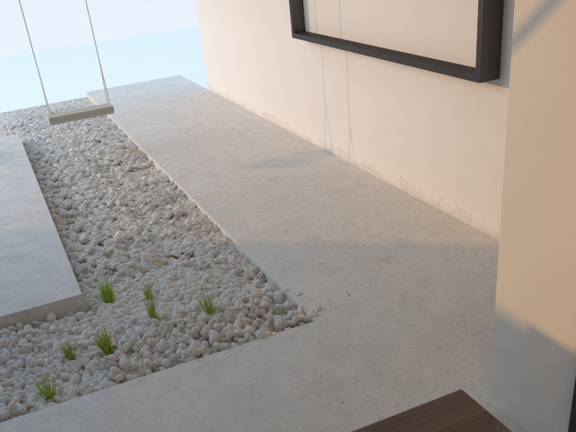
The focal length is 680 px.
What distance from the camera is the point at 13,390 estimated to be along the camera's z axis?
2.54 metres

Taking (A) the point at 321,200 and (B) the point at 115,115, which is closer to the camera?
(A) the point at 321,200

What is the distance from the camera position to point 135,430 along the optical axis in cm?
221

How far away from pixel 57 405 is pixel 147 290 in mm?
827

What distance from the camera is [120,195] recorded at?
14.7 ft

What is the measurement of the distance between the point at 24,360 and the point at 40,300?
40 cm

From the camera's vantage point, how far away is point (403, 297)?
9.39ft

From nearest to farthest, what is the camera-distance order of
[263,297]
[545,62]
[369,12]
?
[545,62] → [263,297] → [369,12]

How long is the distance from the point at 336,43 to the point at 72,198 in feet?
6.57

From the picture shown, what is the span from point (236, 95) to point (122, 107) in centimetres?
122

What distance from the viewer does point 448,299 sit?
282 centimetres

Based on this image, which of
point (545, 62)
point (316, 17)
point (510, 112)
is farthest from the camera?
point (316, 17)

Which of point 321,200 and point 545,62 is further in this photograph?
point 321,200

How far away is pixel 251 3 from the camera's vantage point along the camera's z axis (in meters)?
5.48

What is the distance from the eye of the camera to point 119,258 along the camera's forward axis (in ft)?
11.5

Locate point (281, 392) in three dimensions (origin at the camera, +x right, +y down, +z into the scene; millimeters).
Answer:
(-24, 622, 2332)

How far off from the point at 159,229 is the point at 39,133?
9.47 ft

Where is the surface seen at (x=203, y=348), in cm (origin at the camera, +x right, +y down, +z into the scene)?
(-33, 52, 263)

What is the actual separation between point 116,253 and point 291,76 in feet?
7.16

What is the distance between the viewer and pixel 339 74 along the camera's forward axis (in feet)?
14.5

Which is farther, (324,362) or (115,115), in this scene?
(115,115)

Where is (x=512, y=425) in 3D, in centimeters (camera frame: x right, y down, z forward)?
(71, 66, 206)

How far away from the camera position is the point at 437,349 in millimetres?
2483
